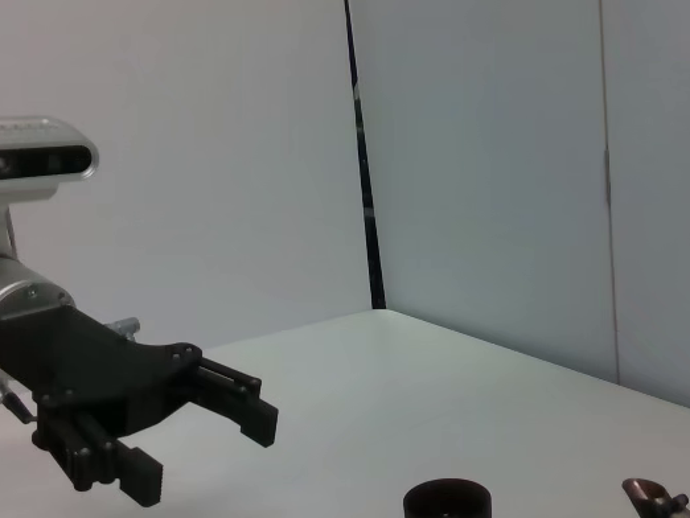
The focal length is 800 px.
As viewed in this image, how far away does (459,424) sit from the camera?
63.5 cm

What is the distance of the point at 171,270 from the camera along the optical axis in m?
0.90

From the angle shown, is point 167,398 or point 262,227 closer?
point 167,398

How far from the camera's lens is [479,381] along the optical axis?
72.9 centimetres

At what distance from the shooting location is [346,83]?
37.89 inches

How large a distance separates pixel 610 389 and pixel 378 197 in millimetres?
423

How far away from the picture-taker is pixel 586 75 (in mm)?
655

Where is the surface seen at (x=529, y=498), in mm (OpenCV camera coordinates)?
(118, 153, 508)

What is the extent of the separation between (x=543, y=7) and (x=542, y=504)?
0.41 metres

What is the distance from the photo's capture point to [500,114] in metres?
0.76

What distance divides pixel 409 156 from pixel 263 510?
0.50m

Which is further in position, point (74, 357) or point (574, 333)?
point (574, 333)

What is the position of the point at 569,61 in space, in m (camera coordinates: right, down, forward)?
(0.187, -0.165, 0.668)

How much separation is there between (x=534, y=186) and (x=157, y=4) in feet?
1.42

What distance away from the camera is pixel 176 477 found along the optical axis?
595 mm

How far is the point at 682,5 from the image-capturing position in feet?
1.84

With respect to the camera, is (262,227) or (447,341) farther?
(262,227)

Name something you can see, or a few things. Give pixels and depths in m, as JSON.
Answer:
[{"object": "teacup", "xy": [447, 514], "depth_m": 0.469}]
